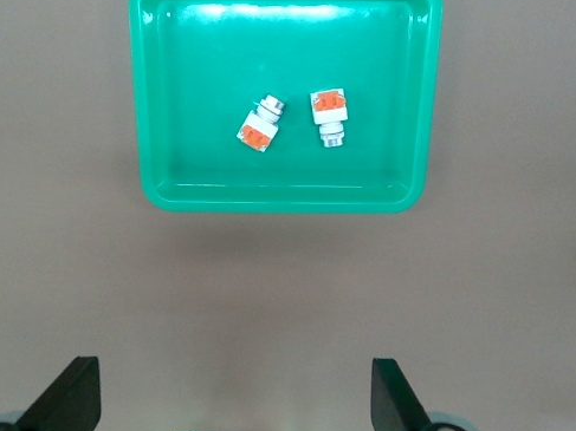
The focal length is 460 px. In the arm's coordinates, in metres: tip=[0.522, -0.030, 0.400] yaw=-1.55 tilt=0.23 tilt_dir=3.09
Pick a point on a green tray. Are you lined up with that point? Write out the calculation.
Green tray: pixel (221, 39)
Where the gripper would land: (261, 146)
Offset right in the image: about -0.044 m
Offset up in the image: about 0.117 m
Image right, in the arm's axes = (cos(yaw), sin(yaw)) = (cos(-1.55), sin(-1.55)) = (0.021, -1.000)
Image up, in the arm's axes = (-sin(yaw), cos(yaw)) = (1.000, 0.021)
Move = offset right * image right + offset up * image up = -0.044 * (0.021, -1.000) + 0.117 * (1.000, 0.021) = (0.116, 0.046) m
New position = tip + move = (0.522, -0.030) + (0.116, 0.046) = (0.638, 0.016) m
Distance to move = sqrt(0.116^2 + 0.046^2) = 0.125 m
Lined up (within 0.02 m)? 0.125 >= 0.02, so no
